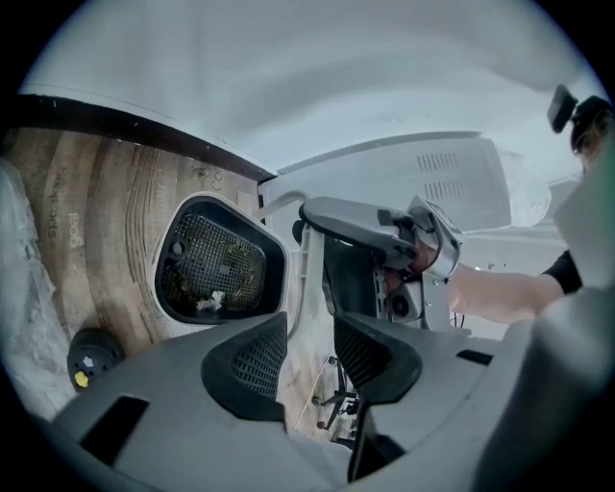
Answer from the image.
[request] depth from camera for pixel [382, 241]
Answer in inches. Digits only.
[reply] 4.5
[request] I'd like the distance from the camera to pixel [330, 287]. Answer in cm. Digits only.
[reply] 12.8
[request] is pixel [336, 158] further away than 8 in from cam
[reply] Yes.
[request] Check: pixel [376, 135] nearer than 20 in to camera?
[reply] Yes.
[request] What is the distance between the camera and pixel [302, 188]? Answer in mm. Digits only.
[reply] 443
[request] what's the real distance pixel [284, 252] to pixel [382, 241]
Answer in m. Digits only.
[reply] 0.250
